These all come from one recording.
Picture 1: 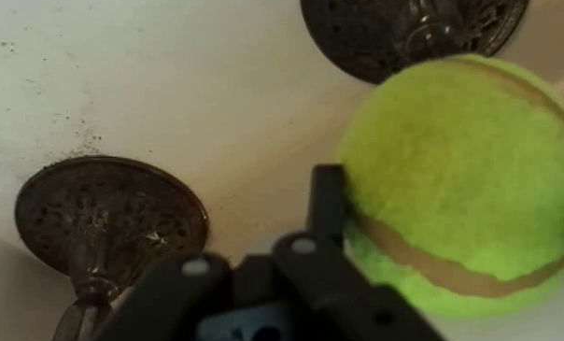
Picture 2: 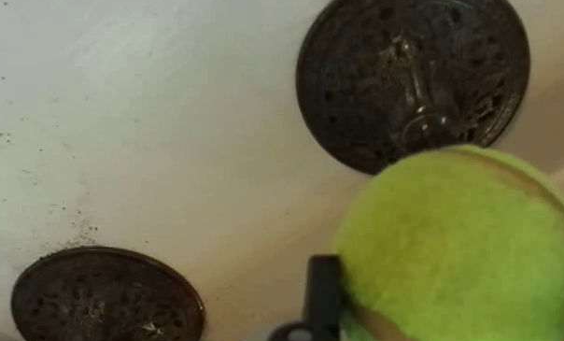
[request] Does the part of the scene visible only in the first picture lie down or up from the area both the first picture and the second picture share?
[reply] down
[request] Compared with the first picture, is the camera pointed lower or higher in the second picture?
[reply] higher
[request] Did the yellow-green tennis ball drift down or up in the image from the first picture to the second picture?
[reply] down
